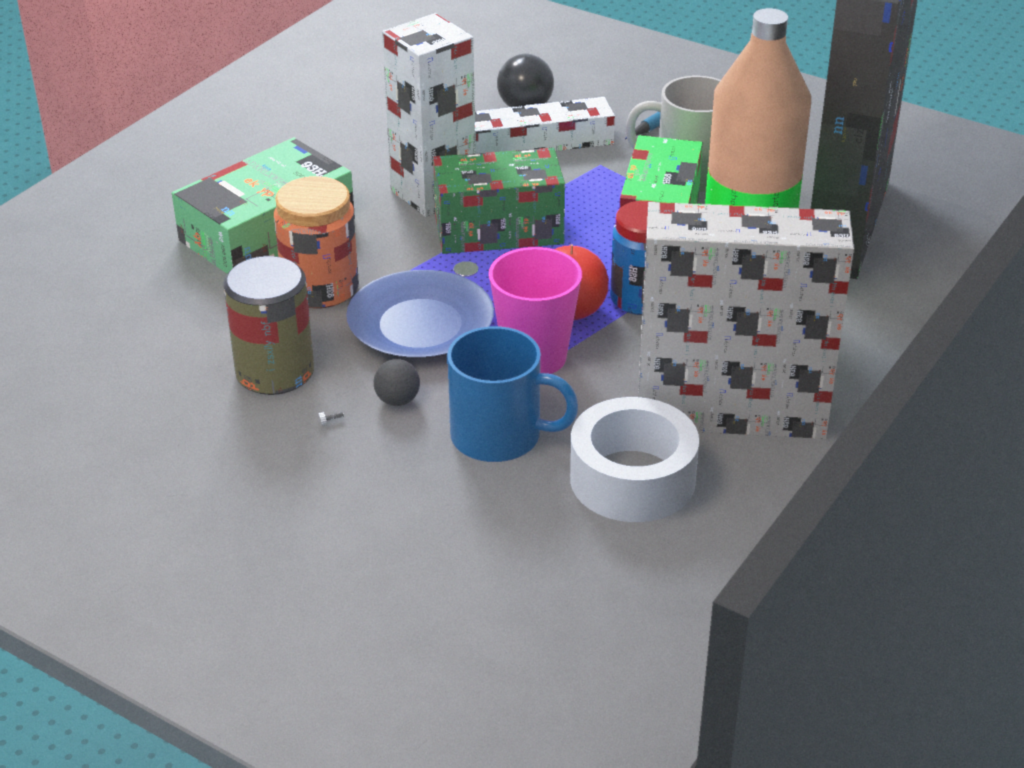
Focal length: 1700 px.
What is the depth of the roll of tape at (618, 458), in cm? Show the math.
True span ≈ 10.5 cm
Endpoints: (571, 457), (696, 461)
Span in the image = √((696 - 571)² + (461 - 457)²) = 125 px
Distance from the camera = focal length × true span / span in the image = 1700 × 10.5 / 125 = 142.8 cm
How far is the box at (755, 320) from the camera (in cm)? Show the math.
True span ≈ 17.0 cm
Endpoints: (642, 314), (842, 325)
Span in the image = √((842 - 642)² + (325 - 314)²) = 200 px
Distance from the camera = focal length × true span / span in the image = 1700 × 17.0 / 200 = 144.5 cm
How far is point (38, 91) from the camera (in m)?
3.216
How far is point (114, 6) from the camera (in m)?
3.069
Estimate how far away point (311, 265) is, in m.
1.646
